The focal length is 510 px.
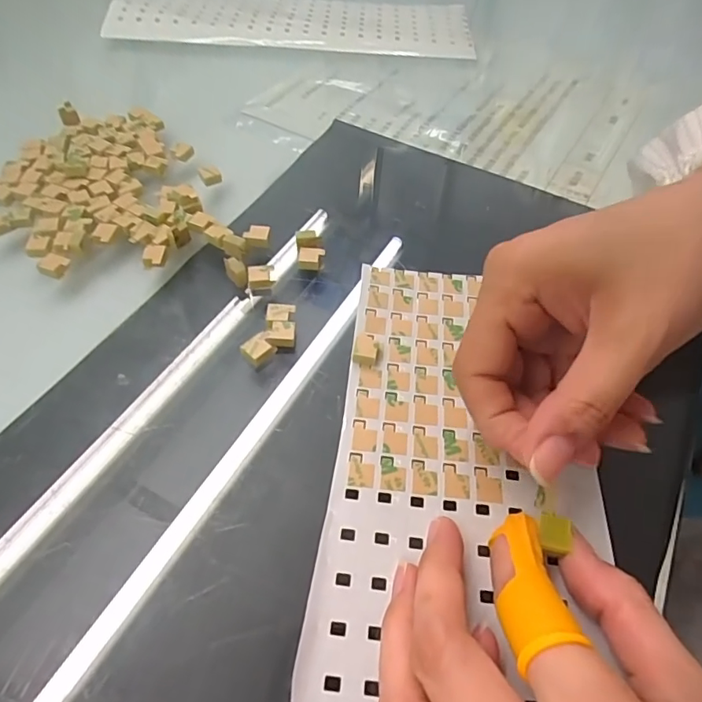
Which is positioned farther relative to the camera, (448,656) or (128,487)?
(128,487)

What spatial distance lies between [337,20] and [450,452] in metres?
0.380

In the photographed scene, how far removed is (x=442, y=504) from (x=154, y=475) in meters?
0.865

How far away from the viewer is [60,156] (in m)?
0.284

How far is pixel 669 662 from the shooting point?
0.134 m

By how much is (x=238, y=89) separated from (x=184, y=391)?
0.617m

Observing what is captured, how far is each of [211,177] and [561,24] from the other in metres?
0.793

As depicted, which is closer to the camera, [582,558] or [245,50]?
[582,558]

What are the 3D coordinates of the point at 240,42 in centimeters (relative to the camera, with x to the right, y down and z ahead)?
(-8.4, -23.5, 38.6)

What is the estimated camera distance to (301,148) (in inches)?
12.77

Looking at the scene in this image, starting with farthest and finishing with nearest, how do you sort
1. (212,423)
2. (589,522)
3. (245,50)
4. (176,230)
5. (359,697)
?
1. (212,423)
2. (245,50)
3. (176,230)
4. (589,522)
5. (359,697)

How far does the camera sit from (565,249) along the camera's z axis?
160 mm

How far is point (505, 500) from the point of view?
0.186 metres

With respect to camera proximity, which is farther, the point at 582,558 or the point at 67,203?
the point at 67,203

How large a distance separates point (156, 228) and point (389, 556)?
193 millimetres

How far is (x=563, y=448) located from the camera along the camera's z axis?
0.513 ft

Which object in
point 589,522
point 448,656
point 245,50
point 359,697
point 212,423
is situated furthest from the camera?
point 212,423

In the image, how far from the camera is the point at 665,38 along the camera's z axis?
0.777 m

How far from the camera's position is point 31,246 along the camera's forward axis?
24.7cm

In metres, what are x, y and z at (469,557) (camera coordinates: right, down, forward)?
(0.041, 0.071, 0.175)

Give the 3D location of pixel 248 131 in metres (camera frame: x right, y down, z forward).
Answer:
(-0.068, -0.146, 0.336)

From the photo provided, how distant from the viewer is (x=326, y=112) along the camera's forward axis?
345 millimetres

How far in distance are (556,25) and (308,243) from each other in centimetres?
81.3
